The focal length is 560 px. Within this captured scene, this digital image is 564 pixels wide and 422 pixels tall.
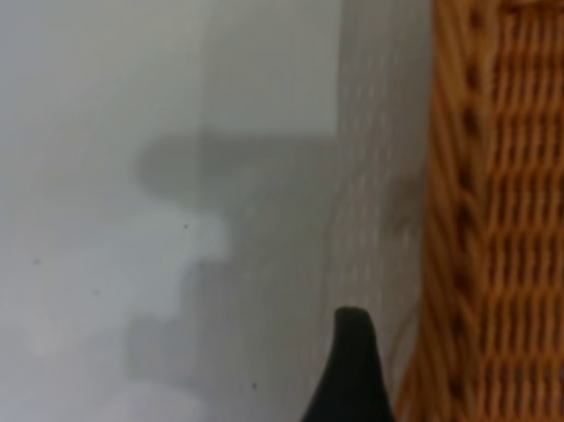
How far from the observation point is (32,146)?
0.245 m

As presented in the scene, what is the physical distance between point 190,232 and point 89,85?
0.078 meters

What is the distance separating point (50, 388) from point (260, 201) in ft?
0.387

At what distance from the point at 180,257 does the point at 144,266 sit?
0.016 meters

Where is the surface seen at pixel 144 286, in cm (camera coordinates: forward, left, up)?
(24.3, 5.9, -3.2)

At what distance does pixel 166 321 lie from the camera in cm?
24.2

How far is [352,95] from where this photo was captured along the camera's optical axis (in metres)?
0.254

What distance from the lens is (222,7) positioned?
10.04 inches

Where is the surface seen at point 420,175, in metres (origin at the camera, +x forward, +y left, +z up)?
(0.254, -0.062, 0.016)

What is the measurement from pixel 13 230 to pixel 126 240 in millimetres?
47

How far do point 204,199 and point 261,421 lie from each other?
99mm

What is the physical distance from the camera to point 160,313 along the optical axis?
242mm

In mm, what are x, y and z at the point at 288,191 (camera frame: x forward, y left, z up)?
(249, -3, 9)

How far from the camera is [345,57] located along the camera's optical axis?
25.6 cm

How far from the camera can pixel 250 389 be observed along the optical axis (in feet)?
0.794

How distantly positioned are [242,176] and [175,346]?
0.079 metres

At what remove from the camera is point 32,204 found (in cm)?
24.3

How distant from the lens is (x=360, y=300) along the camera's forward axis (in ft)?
0.817
